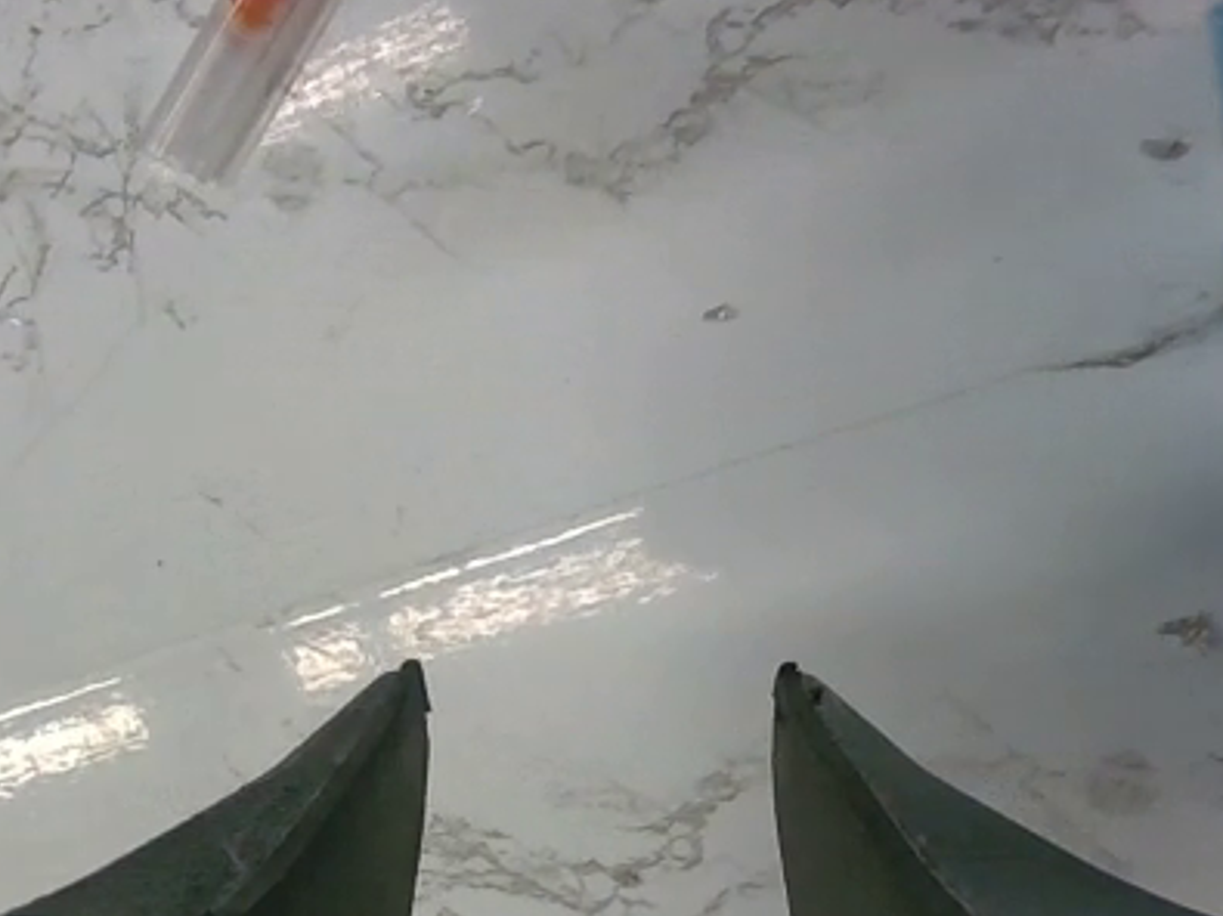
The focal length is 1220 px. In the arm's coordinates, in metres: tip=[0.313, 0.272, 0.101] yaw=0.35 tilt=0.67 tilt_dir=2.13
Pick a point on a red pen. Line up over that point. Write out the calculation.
Red pen: pixel (270, 10)
Going straight down, the gripper lands at: (677, 550)
Error right in the image ≈ -0.074 m
Error up in the image ≈ 0.100 m
Image right, in the arm's axes = (cos(yaw), sin(yaw)) = (cos(0.35), sin(0.35)) = (0.939, 0.343)
Image up, in the arm's axes = (-sin(yaw), cos(yaw)) = (-0.343, 0.939)
Move = error right × image right + error up × image up = -0.074 × (0.939, 0.343) + 0.100 × (-0.343, 0.939) = (-0.104, 0.069) m
New position = tip + move = (0.313, 0.272) + (-0.104, 0.069) = (0.209, 0.341) m
Length of the move = √((-0.104)² + 0.069²) = 0.125 m
Lined up before the move (within 0.02 m)? 0.125 ≥ 0.02, so no
